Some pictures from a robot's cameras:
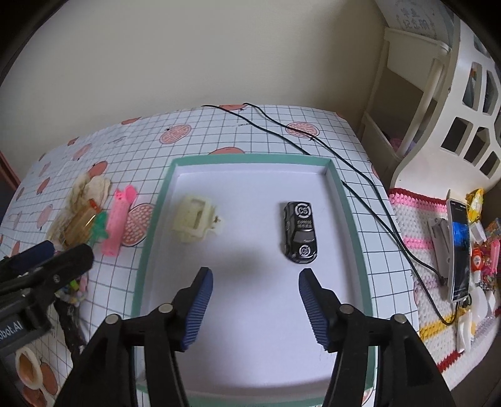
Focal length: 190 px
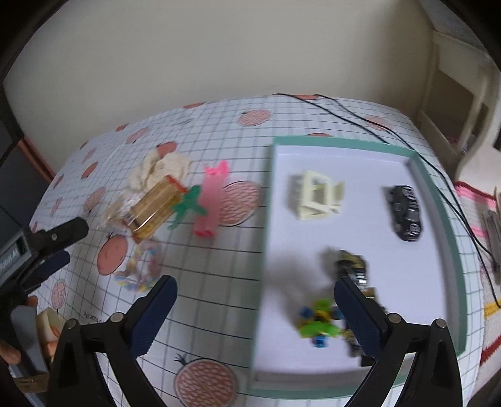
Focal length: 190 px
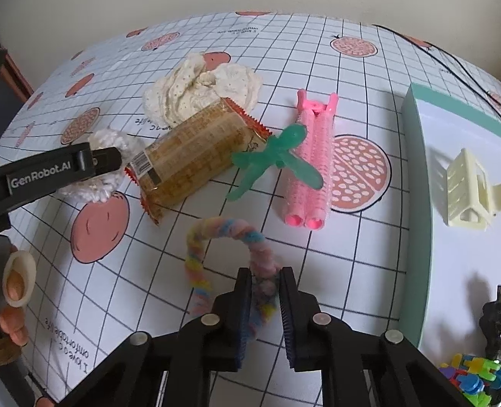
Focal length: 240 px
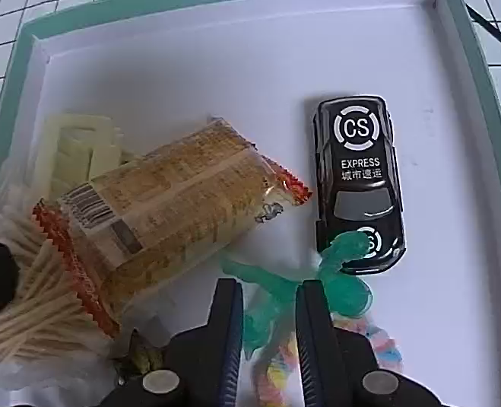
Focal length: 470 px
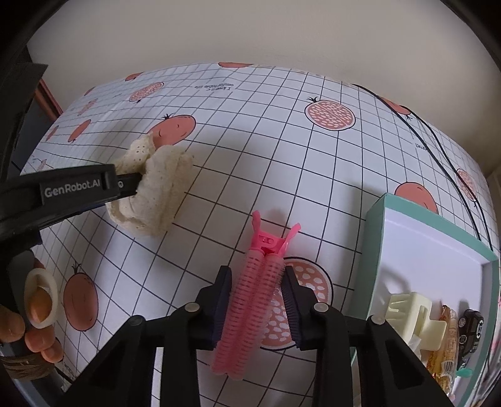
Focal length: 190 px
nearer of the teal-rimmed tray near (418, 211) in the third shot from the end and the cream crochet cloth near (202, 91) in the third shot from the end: the teal-rimmed tray
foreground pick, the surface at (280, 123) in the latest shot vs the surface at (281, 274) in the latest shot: the surface at (281, 274) in the latest shot
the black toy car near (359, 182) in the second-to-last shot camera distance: 0.167 metres
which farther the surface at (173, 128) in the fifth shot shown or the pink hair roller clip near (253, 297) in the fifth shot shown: the surface at (173, 128) in the fifth shot shown
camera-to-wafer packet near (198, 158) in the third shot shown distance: 0.144 metres
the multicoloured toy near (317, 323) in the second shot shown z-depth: 0.117 metres
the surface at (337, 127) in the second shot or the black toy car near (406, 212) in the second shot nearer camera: the black toy car near (406, 212) in the second shot
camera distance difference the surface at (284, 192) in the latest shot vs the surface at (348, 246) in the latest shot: 0.021 metres
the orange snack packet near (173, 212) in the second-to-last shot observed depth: 0.160 metres
